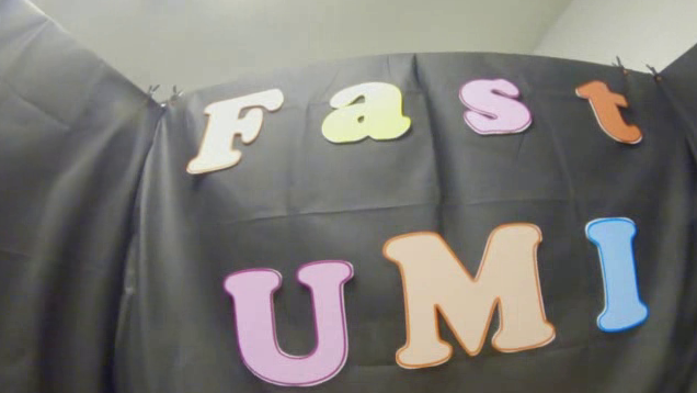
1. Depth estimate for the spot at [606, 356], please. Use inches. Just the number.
24.0
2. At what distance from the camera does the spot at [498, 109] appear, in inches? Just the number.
38.3
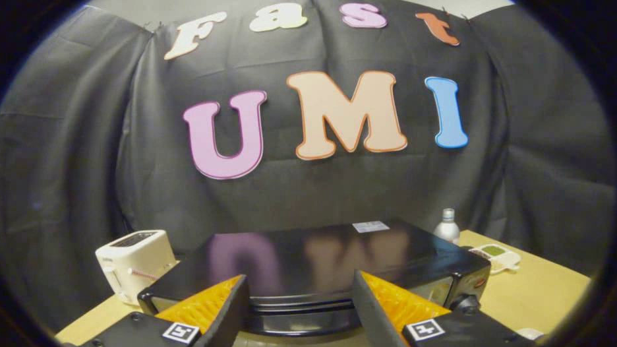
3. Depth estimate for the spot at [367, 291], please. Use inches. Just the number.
4.3
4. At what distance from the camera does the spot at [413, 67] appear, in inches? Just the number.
27.4
